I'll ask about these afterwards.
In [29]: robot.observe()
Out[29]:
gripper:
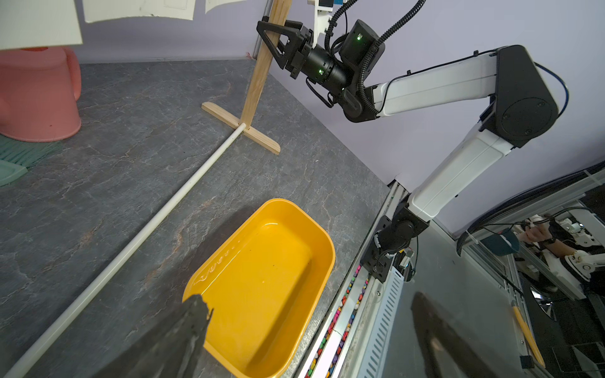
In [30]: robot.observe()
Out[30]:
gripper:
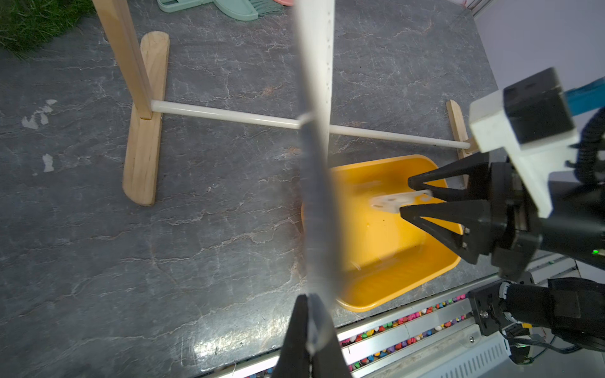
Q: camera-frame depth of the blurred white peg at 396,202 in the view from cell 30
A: 9.0 inches.
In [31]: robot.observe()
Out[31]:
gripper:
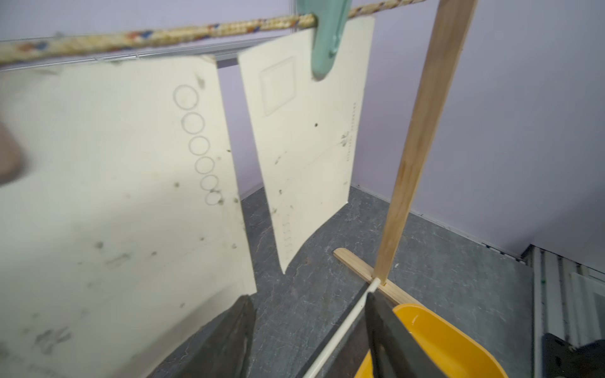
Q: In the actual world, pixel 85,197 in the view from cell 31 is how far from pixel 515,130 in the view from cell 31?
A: 25.1 inches.
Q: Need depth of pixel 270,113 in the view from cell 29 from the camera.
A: 26.5 inches.
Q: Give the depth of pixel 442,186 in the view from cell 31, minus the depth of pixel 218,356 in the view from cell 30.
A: 13.4 inches.
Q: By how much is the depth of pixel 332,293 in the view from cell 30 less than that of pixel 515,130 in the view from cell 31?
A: 13.8 inches.
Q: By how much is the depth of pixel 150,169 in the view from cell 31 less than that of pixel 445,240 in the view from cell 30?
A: 4.8 inches.
